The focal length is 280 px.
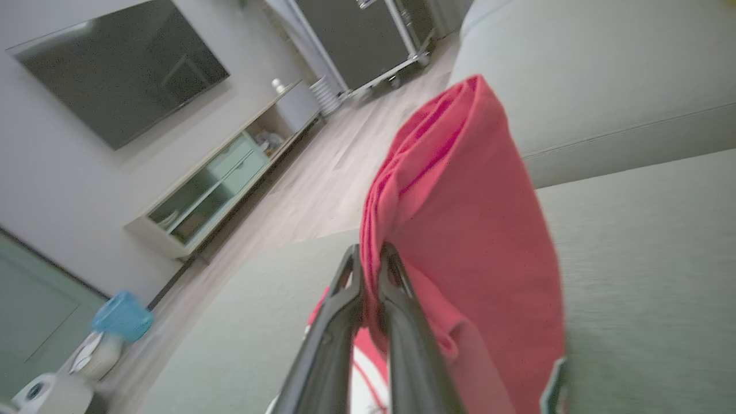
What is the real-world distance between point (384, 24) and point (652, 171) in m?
2.373

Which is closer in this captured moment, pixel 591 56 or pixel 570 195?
pixel 570 195

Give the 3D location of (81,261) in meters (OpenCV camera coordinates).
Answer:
(-1.714, 0.192, 1.632)

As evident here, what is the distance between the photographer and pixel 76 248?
63.76 inches

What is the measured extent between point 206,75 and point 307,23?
0.930 m

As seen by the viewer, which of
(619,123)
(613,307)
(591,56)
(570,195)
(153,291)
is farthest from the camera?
(153,291)

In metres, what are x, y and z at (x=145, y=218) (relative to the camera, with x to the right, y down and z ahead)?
(-1.363, -0.068, 1.703)

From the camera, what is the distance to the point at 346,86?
2566mm

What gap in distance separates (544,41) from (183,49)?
260.6 centimetres

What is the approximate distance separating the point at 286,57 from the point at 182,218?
2.241 metres

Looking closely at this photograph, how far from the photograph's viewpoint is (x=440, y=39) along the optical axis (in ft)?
9.382

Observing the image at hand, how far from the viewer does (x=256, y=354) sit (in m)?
0.375

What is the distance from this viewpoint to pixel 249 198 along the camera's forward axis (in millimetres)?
2533

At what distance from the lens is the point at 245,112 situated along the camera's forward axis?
8.657 feet

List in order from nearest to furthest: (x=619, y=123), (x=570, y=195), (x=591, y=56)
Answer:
(x=570, y=195) < (x=619, y=123) < (x=591, y=56)

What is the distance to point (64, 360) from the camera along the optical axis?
1.633m

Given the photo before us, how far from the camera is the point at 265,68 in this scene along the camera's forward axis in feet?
9.448

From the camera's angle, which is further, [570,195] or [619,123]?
[619,123]

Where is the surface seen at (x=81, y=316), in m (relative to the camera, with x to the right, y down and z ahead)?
(-1.833, 0.554, 1.731)

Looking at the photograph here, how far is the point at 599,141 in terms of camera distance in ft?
1.259

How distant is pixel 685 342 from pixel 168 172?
8.450 feet

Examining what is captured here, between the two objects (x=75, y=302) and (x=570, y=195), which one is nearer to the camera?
(x=570, y=195)

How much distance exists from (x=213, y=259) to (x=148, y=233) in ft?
1.383
